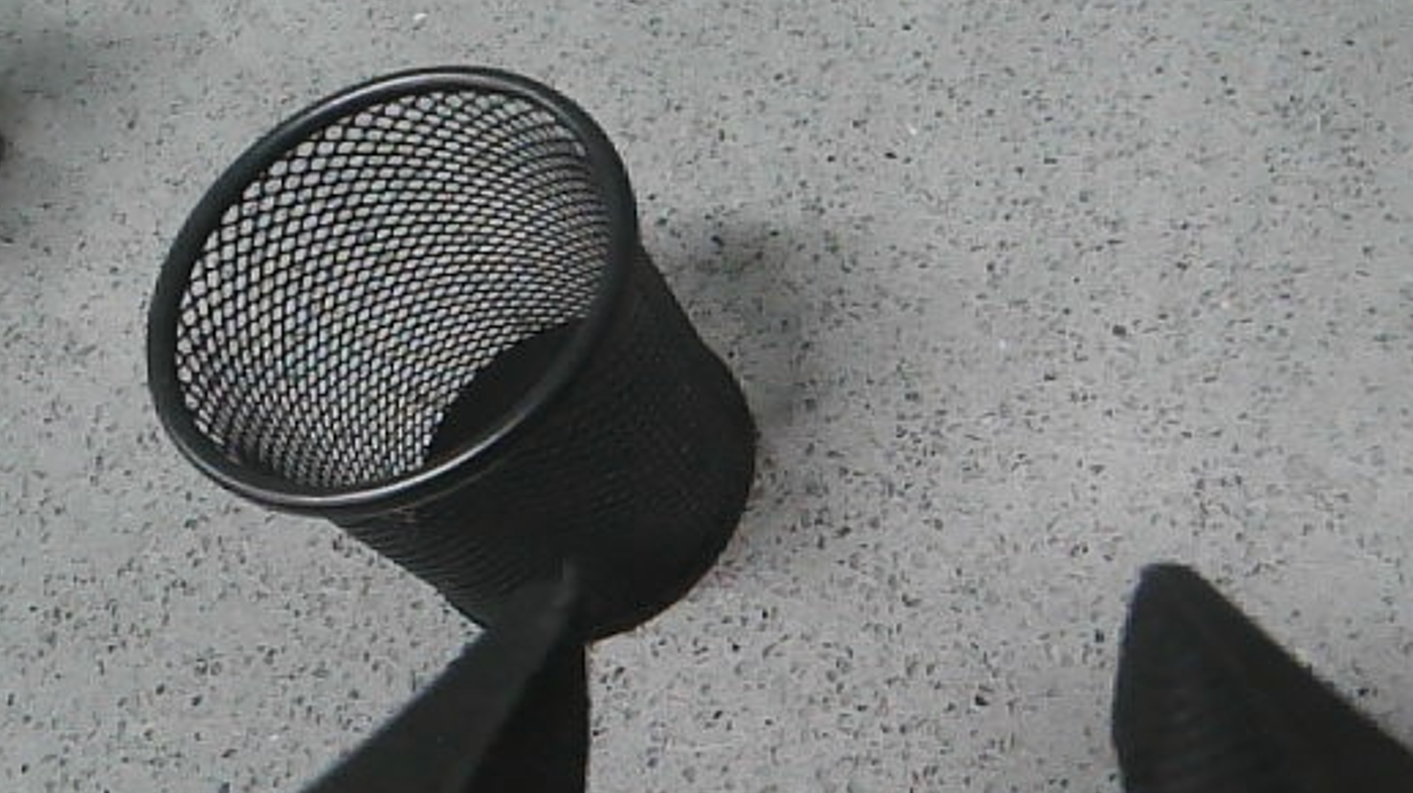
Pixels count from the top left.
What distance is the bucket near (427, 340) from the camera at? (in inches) roughly 12.3 in
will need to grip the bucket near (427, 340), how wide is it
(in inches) roughly 3.3 in
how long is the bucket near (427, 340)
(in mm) roughly 124 mm
